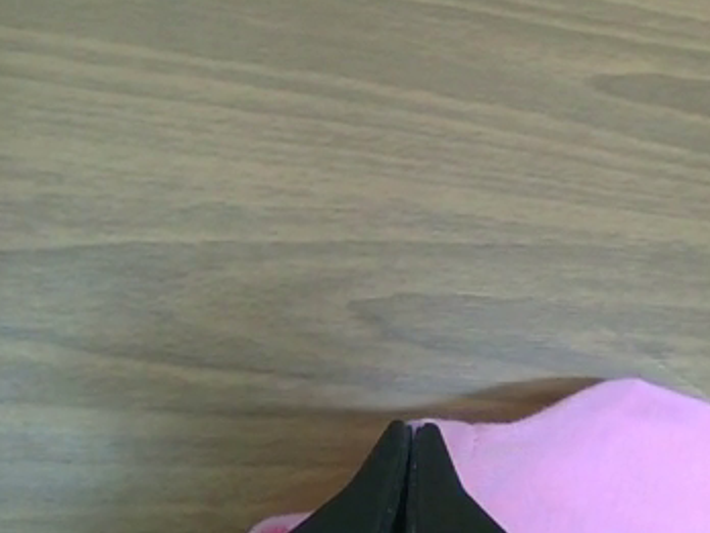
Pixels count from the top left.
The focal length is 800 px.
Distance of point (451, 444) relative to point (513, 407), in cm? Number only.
1.9
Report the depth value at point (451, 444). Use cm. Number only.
19.2
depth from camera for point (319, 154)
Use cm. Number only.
19.8
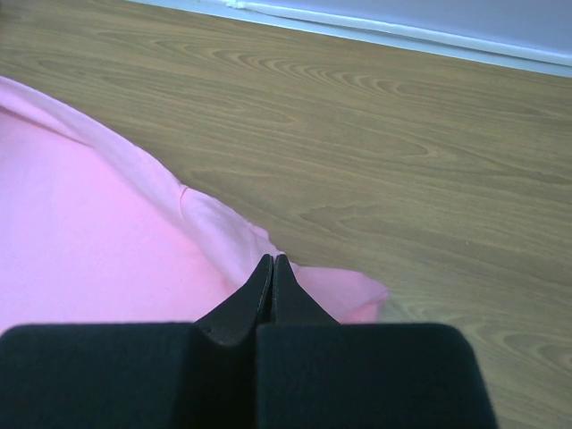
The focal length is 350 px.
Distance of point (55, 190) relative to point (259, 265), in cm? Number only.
37.9
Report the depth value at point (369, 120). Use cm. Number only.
39.2
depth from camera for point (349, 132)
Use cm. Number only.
38.9
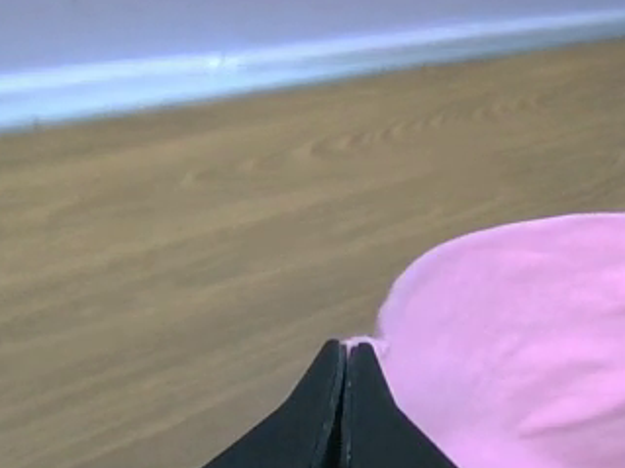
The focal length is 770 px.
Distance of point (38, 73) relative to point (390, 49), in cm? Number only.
29.5
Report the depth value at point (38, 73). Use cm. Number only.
55.2
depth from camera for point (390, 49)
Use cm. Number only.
68.3
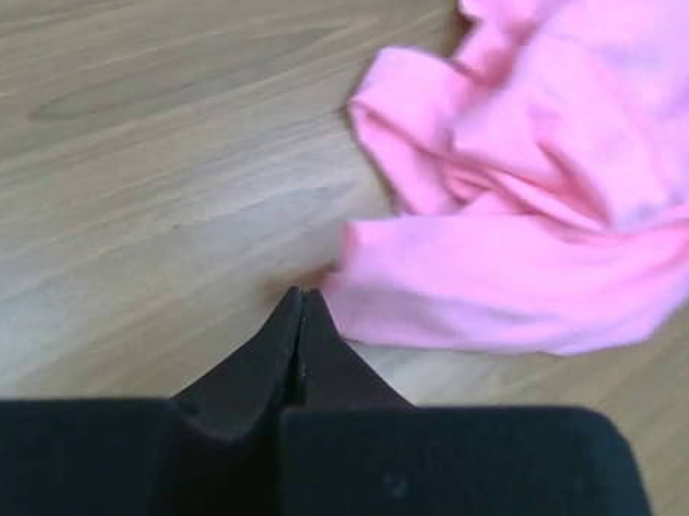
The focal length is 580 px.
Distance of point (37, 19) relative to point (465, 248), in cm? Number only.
21.9
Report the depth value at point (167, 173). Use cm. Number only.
25.8
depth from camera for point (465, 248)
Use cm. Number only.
27.7
